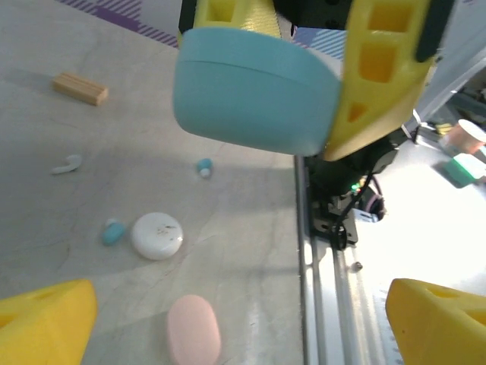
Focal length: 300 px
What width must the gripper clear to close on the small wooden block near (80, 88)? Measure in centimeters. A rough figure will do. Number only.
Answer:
3
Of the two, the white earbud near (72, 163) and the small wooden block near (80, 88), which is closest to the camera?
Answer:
white earbud
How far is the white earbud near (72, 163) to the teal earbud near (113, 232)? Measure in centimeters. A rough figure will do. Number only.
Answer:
10
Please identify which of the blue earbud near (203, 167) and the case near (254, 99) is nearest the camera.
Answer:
case
